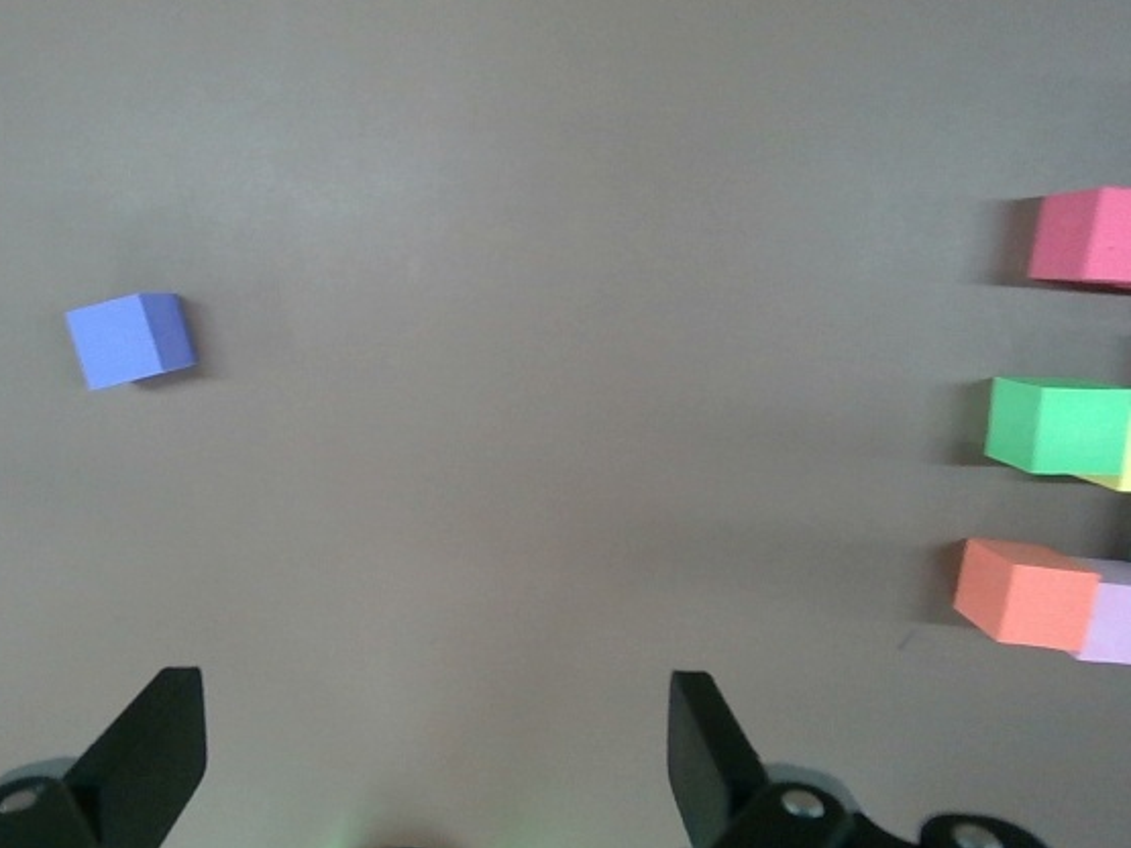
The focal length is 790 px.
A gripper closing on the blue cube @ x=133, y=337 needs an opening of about 3.1in.
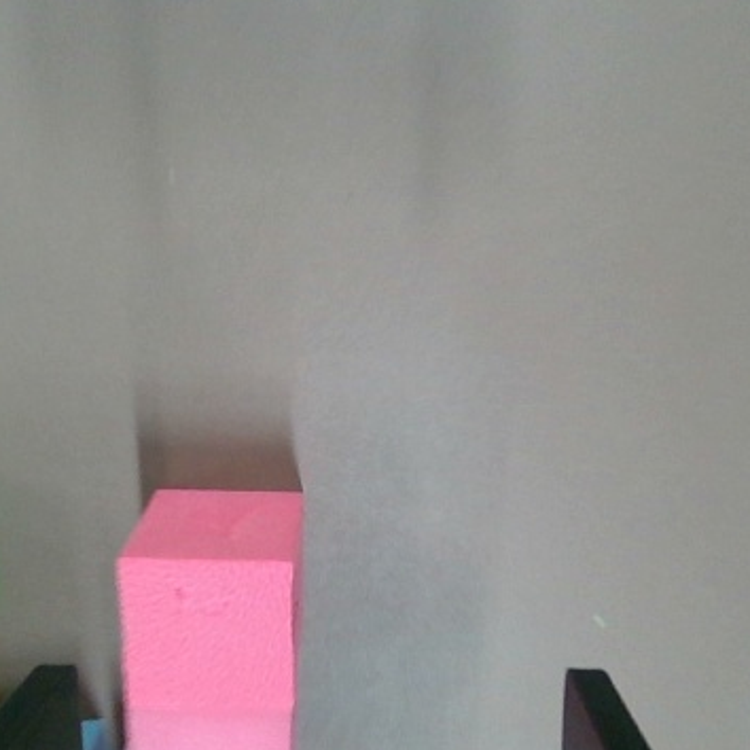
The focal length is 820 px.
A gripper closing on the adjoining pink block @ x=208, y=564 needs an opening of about 2.3in.
